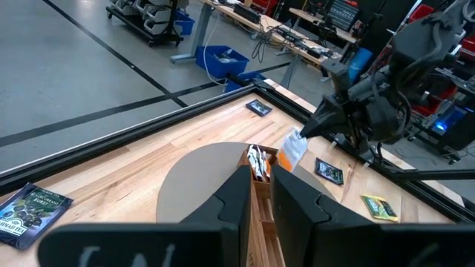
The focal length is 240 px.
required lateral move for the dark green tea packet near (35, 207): Left.
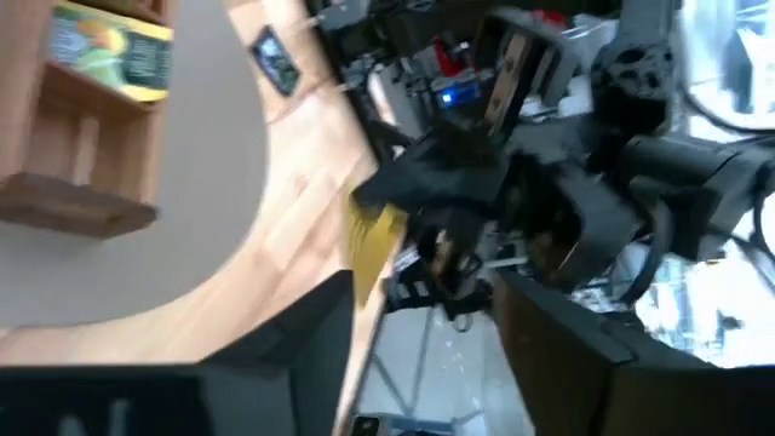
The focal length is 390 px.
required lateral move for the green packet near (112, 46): Left.
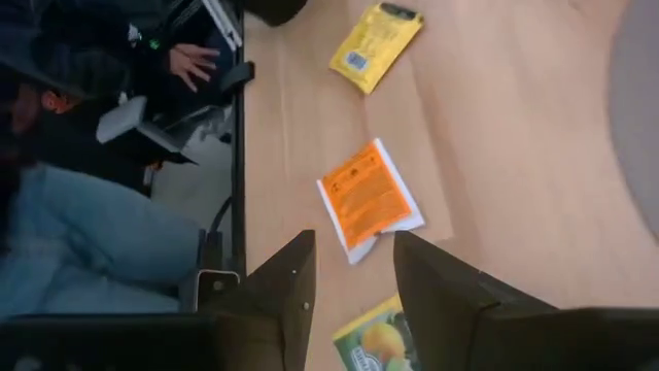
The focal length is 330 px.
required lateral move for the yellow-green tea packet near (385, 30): Right.
